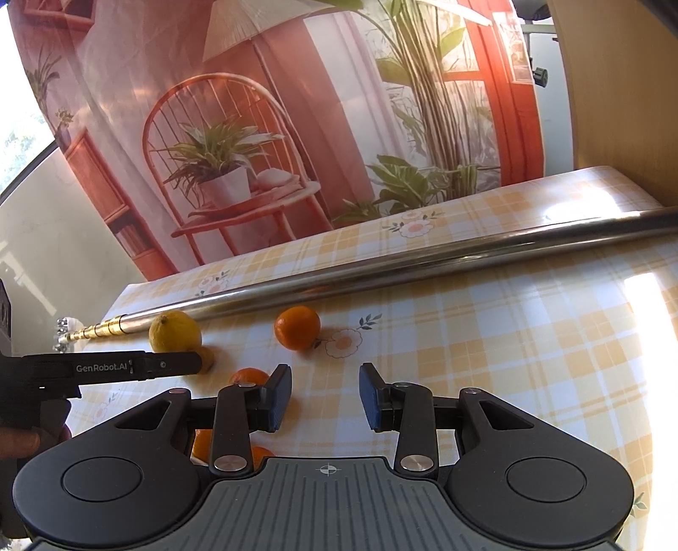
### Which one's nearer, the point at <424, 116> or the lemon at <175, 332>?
The lemon at <175, 332>.

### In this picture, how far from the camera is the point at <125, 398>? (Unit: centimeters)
Approx. 31.1 centimeters.

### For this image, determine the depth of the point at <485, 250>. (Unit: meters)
Approx. 0.240 meters.

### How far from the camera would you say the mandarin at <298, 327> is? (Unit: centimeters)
Approx. 25.4 centimeters.

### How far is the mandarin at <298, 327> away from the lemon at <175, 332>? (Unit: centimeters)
Approx. 12.5 centimeters.

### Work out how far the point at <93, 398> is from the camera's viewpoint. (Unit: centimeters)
Approx. 33.8 centimeters.

